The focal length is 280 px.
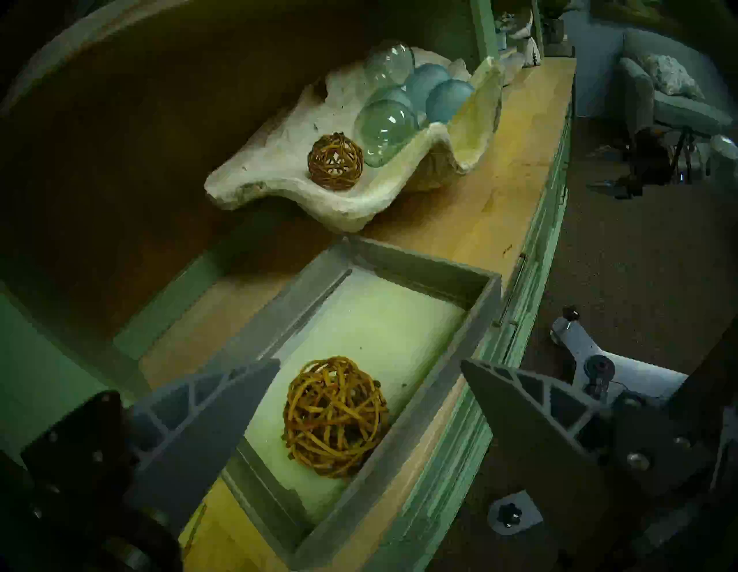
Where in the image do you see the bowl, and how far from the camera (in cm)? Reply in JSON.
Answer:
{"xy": [276, 159], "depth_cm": 39.3}

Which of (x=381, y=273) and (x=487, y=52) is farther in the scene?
(x=487, y=52)

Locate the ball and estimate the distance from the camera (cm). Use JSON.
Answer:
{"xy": [335, 416], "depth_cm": 17.8}

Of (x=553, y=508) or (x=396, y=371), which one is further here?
(x=396, y=371)

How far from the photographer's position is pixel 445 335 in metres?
0.276

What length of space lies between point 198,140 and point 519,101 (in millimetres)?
797

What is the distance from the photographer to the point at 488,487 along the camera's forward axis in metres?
0.726

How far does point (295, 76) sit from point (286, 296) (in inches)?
18.96

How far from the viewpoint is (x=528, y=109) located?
63.4 cm

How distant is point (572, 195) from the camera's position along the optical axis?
152.6cm

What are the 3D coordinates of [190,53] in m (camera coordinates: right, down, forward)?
(-0.281, -0.366, 0.357)

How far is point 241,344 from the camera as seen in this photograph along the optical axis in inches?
11.74

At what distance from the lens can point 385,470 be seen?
7.35 inches

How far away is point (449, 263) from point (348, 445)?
186 mm

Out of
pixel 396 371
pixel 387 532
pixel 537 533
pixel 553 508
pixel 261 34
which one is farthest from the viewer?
pixel 537 533

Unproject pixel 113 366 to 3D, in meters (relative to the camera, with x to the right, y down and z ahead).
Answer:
(-0.316, 0.102, 0.296)

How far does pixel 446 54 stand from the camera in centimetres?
59.2

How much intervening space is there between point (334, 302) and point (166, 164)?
34.8 centimetres

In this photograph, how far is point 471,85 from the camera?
1.351ft
